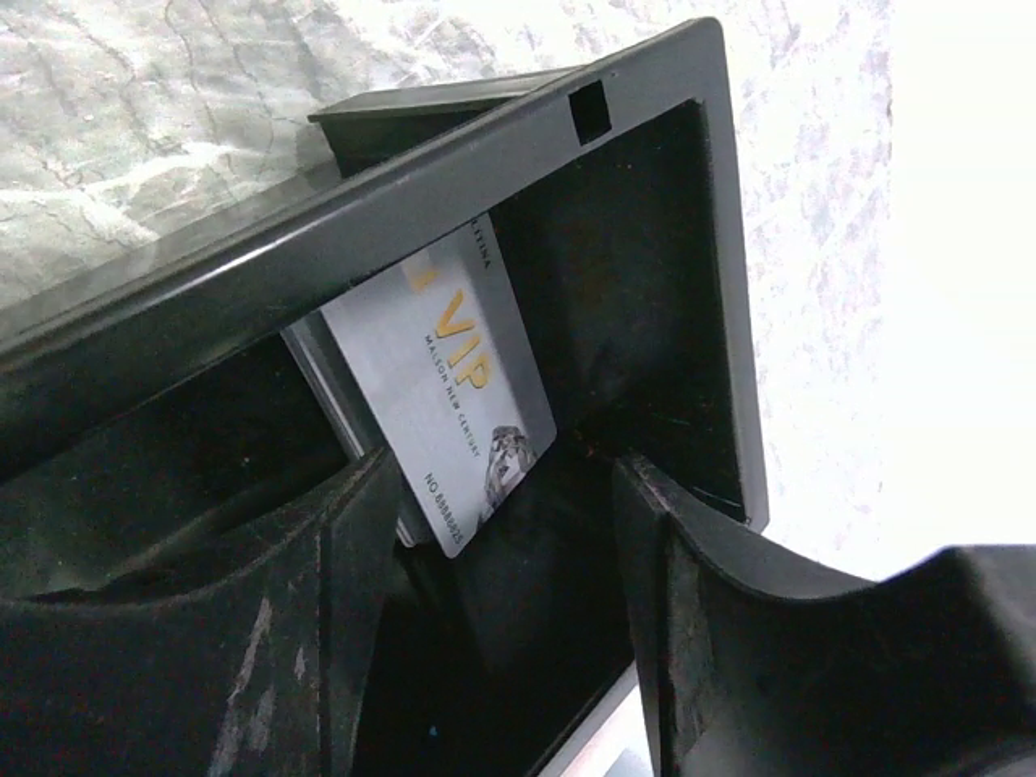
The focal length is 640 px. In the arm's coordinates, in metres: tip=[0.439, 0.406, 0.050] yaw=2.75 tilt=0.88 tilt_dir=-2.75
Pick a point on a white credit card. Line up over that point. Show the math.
White credit card: at (429, 335)
Spot straight below the gripper: (450, 422)
Offset right in the image ≈ -0.005 m
Offset up in the image ≈ 0.025 m
Image right, in the arm's axes = (cos(yaw), sin(yaw)) = (cos(2.75), sin(2.75)) = (-0.924, 0.382)
Image up, in the arm's axes = (-sin(yaw), cos(yaw)) = (-0.382, -0.924)
Move = offset right × image right + offset up × image up = -0.005 × (-0.924, 0.382) + 0.025 × (-0.382, -0.924) = (-0.005, -0.025) m
Target = tip + move = (0.439, 0.406) + (-0.005, -0.025) = (0.434, 0.381) m
Length of the move = √((-0.005)² + (-0.025)²) = 0.025 m
Lined up before the move (within 0.02 m)? 0.025 ≥ 0.02, so no
